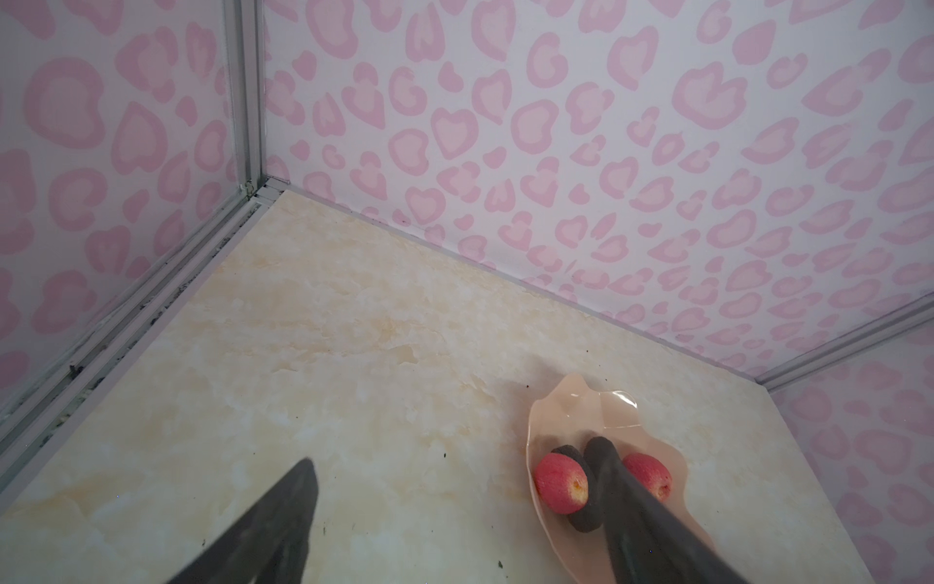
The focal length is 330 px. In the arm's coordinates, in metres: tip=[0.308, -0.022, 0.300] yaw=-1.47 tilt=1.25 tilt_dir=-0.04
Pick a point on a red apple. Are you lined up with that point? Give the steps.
Red apple: at (559, 475)
Spot straight below the gripper: (327, 579)
Gap right in the picture: about 0.204 m
Gap up in the picture: about 0.075 m
Picture right, in the arm's axes = (cos(yaw), sin(yaw)) = (cos(-1.47), sin(-1.47)) = (0.101, -0.995)
Picture up, in the arm's axes = (-sin(yaw), cos(yaw)) = (0.995, 0.101)
Move = gap right * picture right + gap up * picture up = 0.204 * (0.101, -0.995) + 0.075 * (0.995, 0.101) = (0.095, -0.195) m
New position = tip + move = (0.308, -0.022) + (0.095, -0.195) = (0.403, -0.217) m
Distance to move = sqrt(0.095^2 + (-0.195)^2) = 0.217 m
Lined up (within 0.02 m)? 0.217 >= 0.02, so no
